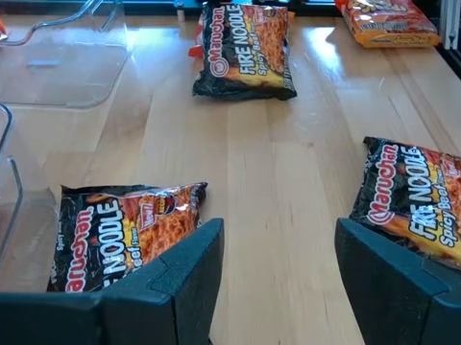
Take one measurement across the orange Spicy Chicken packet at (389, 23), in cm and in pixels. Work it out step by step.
Actual span ≈ 12.6 cm
Endpoints: (347, 23), (431, 23)
Apparent span = 431 - 347 = 84 px
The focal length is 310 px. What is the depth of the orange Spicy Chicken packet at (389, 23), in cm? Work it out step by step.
Depth = focal length · actual span / apparent span = 310 · 12.6 / 84 = 46.5 cm
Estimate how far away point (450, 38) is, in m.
0.481
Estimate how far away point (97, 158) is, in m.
0.324
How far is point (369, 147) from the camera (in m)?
0.327
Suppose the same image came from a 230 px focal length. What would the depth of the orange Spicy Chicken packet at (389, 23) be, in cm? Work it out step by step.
Depth = focal length · actual span / apparent span = 230 · 12.6 / 84 = 34.5 cm
